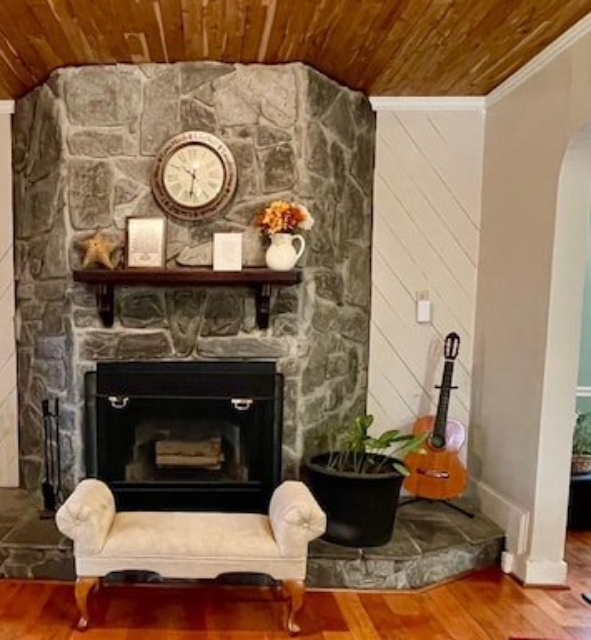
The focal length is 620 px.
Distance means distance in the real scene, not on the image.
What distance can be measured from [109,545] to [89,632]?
1.27 feet

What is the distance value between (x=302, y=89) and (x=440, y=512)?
2.51m

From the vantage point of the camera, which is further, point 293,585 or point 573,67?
point 573,67

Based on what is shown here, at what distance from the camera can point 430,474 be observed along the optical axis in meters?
3.67

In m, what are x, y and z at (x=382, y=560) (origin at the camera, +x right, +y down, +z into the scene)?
(0.43, 1.20, 3.04)

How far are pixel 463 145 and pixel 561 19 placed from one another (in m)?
1.06

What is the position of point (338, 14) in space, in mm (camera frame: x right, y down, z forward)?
(163, -1305, 2958)

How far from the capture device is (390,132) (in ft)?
13.4

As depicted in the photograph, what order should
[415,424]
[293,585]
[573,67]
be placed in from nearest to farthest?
1. [293,585]
2. [573,67]
3. [415,424]

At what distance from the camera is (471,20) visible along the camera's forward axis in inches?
121

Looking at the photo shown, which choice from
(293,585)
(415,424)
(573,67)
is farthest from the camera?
(415,424)

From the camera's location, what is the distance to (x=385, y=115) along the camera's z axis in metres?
4.07

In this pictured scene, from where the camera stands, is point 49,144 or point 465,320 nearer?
point 49,144

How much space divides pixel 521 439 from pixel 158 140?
8.25ft

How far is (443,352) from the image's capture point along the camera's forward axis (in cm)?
402

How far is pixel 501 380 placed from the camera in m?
3.71

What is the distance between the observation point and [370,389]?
13.1 ft

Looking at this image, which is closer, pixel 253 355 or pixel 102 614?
pixel 102 614

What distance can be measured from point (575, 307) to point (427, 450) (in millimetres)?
1086

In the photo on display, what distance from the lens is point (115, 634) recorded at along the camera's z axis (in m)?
2.42

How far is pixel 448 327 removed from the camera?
161 inches

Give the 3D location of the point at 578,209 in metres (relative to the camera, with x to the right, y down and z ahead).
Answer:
(1.31, -0.49, 3.25)

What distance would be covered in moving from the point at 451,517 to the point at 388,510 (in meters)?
0.70
